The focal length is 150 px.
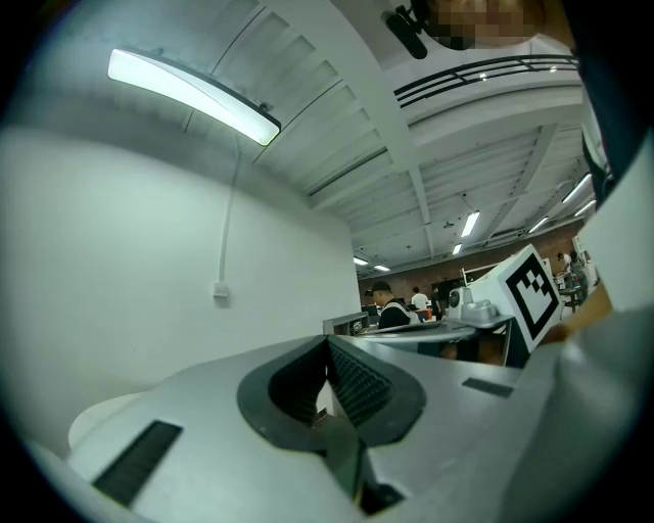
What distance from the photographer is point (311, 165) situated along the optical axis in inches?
58.76

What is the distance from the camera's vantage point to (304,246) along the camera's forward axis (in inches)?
64.89

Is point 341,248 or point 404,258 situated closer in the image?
point 341,248

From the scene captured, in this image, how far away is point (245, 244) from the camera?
1.124 m

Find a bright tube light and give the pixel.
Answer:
(194, 96)

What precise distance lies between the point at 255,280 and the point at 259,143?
3.232 feet

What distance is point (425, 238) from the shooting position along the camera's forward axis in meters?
3.694

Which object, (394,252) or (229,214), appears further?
(394,252)

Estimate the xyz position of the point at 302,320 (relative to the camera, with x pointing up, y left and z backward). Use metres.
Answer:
(-0.563, 0.212, -1.376)

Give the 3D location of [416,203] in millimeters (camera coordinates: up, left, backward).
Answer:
(942, -1514, -2276)

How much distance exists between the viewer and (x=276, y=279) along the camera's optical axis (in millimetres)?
1273

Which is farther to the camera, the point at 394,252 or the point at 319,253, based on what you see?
the point at 394,252

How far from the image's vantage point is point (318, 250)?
1829 mm

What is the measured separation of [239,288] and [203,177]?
913 millimetres

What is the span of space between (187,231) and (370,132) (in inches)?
65.69

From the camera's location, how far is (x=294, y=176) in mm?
1607

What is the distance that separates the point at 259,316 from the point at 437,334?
3.911 feet

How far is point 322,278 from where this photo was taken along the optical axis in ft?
5.762
